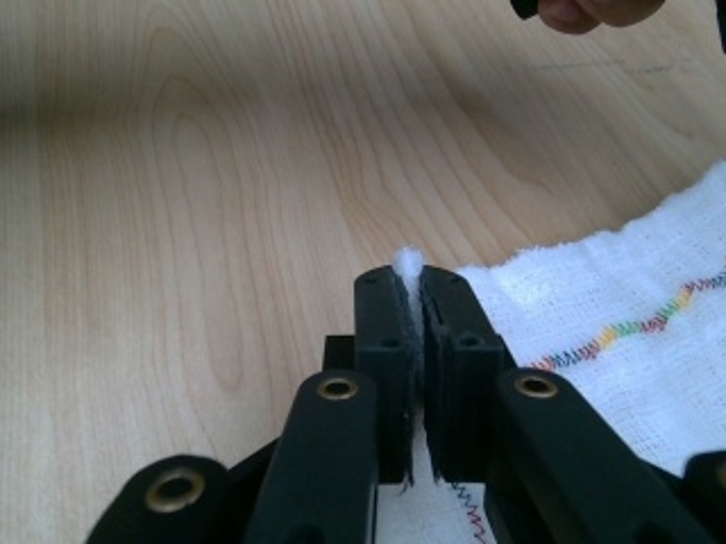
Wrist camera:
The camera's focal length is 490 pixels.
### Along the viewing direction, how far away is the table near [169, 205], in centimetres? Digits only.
15.7

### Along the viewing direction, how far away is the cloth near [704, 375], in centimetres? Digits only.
15.1

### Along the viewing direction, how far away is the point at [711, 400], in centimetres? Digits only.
14.6

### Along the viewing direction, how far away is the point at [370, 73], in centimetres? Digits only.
20.9

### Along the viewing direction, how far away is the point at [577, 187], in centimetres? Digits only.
19.8

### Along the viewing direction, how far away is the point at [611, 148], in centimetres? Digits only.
21.4

